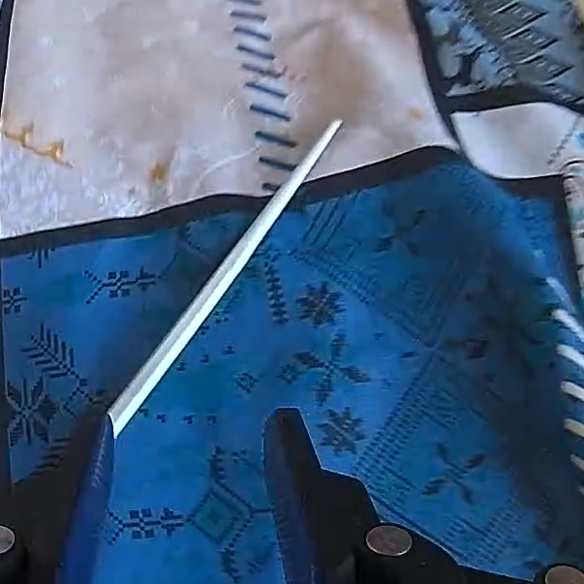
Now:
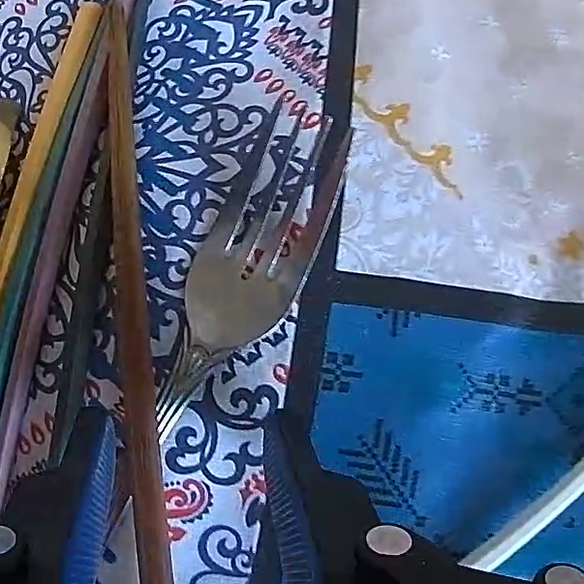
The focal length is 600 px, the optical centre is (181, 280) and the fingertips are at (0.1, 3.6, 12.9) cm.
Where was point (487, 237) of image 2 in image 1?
[94, 187]
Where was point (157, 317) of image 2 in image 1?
out of view
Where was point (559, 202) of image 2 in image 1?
[146, 148]
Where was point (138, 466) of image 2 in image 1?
out of view
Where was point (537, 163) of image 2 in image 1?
[130, 128]
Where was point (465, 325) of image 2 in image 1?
[86, 246]
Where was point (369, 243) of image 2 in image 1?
[16, 215]
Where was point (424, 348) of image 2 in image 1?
[61, 268]
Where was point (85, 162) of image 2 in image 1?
out of view
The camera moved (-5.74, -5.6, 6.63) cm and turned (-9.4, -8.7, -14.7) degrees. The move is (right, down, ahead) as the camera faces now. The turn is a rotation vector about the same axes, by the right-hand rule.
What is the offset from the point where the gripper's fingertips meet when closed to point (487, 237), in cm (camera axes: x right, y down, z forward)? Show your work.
In image 1: (94, 187)
Lens distortion: too large to triangulate
Estimated depth ≈ 12.6 cm
Right of the camera ≈ 7.1 cm
Down from the camera ≈ -1.0 cm
From the fingertips = (right, down, depth) - fingertips = (7.1, -1.0, 12.6) - (0.1, 3.6, 12.9) = (7.0, -4.6, -0.3) cm
Between the fingers? no
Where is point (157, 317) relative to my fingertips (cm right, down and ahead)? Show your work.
In image 1: out of view, so can't triangulate
Estimated depth ≈ 14.0 cm
Right of the camera = (x - centre x) * depth / focal length = (157 - 181) * 14.0 / 600 = -0.6 cm
Down from the camera = (y - centre y) * depth / focal length = (317 - 280) * 14.0 / 600 = 0.9 cm
From the fingertips = (right, down, depth) - fingertips = (-0.6, 0.9, 14.0) - (0.1, 3.6, 12.9) = (-0.7, -2.7, 1.1) cm
Between the fingers? no
